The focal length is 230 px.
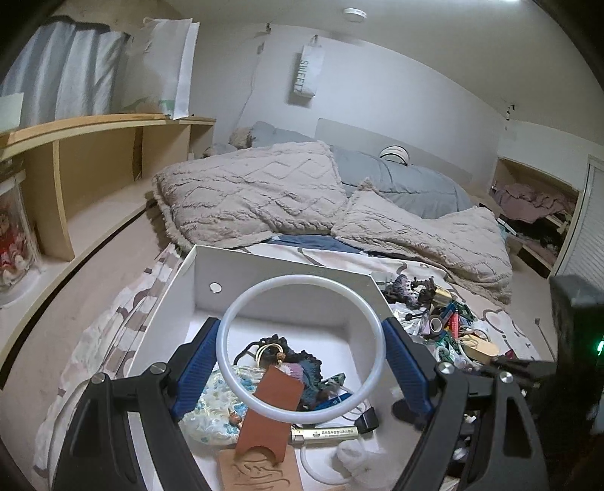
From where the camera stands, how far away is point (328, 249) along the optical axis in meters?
0.609

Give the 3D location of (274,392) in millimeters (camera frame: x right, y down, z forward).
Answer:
(-26, 135, 209)

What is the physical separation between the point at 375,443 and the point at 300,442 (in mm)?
100

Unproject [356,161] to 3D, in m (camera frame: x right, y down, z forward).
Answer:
(0.245, -0.426, 0.930)

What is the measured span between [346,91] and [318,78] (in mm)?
200

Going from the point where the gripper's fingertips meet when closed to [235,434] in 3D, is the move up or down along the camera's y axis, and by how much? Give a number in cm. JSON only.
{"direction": "down", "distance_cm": 13.1}

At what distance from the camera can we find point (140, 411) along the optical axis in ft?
0.151

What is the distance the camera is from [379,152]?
3.857ft

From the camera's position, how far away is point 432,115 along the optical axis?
104.7 centimetres

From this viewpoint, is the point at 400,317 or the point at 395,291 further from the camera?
the point at 395,291

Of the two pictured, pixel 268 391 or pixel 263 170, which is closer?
pixel 268 391

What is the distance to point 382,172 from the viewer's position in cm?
93.9

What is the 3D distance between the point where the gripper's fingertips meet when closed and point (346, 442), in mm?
178

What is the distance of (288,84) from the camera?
0.968m

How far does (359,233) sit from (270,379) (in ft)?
1.736

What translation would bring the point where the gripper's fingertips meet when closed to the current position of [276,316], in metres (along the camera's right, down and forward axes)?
(-0.037, 0.056, 0.230)

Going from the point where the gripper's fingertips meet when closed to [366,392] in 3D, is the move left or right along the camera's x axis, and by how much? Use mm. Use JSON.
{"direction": "right", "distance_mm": 29}

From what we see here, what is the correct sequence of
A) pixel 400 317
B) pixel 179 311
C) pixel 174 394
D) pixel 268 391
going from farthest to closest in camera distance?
pixel 400 317
pixel 179 311
pixel 268 391
pixel 174 394

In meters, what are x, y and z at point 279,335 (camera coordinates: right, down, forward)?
(-0.031, 0.117, 0.343)

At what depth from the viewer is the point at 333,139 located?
1141 millimetres

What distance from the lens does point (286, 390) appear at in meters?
0.215

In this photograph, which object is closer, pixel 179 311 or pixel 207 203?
pixel 179 311

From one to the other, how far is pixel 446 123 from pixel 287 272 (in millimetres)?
1489

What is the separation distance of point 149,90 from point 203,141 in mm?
618

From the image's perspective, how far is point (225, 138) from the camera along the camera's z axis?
1.112 meters

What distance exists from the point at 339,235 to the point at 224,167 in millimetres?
396

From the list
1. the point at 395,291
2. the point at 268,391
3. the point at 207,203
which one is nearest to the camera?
the point at 268,391
